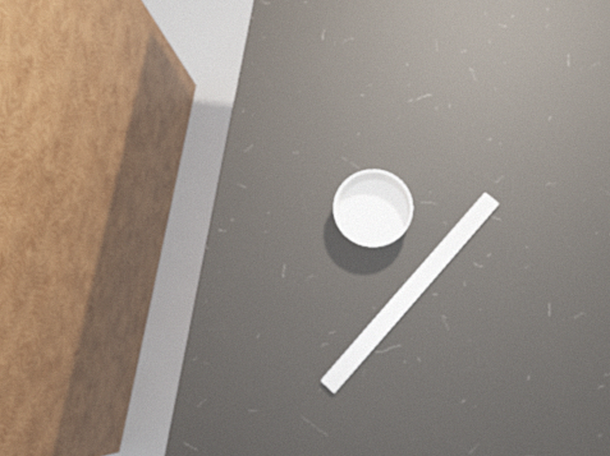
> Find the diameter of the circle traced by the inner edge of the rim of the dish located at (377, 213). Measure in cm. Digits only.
8.4
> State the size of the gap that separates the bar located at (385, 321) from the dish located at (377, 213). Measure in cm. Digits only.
4.0
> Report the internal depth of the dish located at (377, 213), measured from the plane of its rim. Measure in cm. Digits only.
2.5
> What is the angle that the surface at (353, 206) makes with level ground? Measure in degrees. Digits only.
0
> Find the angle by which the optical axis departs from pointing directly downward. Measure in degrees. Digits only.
13
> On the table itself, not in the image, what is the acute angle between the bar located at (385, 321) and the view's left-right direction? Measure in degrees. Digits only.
47
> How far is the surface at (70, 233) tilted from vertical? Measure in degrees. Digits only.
0
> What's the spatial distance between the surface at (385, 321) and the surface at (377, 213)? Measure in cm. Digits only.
12.3
